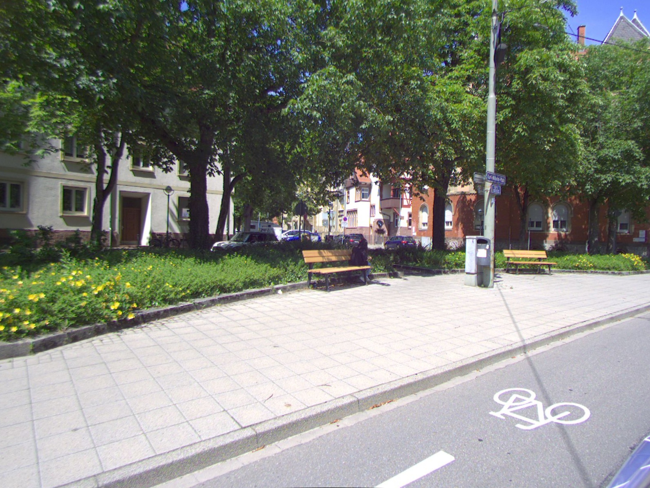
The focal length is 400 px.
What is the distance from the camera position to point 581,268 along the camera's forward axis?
627 inches

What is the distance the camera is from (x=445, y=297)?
8.50m

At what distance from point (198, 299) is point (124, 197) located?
22.7m

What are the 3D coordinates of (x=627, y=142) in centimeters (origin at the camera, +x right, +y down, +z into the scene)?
(1370, -440, 1793)

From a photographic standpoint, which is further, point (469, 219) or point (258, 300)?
point (469, 219)

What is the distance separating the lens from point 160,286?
20.5ft

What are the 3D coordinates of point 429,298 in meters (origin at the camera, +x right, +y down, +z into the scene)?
(2.17, 1.09, 8.36)

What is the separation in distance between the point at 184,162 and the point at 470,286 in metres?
8.45

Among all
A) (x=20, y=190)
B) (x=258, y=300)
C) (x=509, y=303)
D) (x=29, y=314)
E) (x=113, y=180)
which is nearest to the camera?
(x=29, y=314)

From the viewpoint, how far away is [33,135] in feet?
57.9

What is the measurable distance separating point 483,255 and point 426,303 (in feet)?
11.5

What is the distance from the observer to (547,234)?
115 ft

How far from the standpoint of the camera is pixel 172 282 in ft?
21.4

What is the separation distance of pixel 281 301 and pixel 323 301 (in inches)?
30.9

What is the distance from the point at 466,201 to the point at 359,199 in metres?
26.2

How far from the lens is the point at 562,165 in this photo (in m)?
15.5

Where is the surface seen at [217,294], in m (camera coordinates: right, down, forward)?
(-1.82, 0.82, 6.94)

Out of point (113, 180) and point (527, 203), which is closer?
point (113, 180)

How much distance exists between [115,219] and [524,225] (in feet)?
98.3

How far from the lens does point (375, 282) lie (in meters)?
10.2

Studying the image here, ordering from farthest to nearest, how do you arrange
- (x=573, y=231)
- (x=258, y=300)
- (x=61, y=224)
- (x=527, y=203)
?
1. (x=573, y=231)
2. (x=527, y=203)
3. (x=61, y=224)
4. (x=258, y=300)

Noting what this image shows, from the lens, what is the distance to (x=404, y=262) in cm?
1593

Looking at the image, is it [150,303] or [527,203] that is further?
[527,203]
